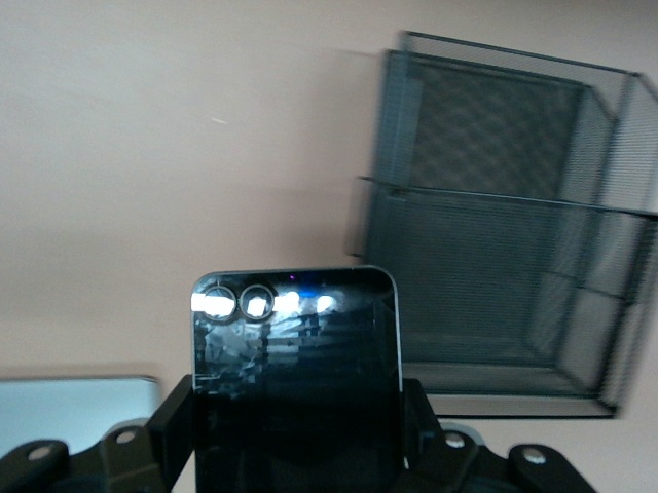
[INFO] estimated depth of the squarish glossy phone at 293,348: 5.8 inches
[INFO] Euclidean the basket at 492,236–the squarish glossy phone at 293,348: 15.7 inches
[INFO] estimated 3D distance, the spot at 361,454 to the spot at 263,155: 13.5 inches
[INFO] Euclidean the spot at 55,204–the spot at 336,218: 11.7 inches
[INFO] estimated depth of the basket at 492,236: 18.9 inches
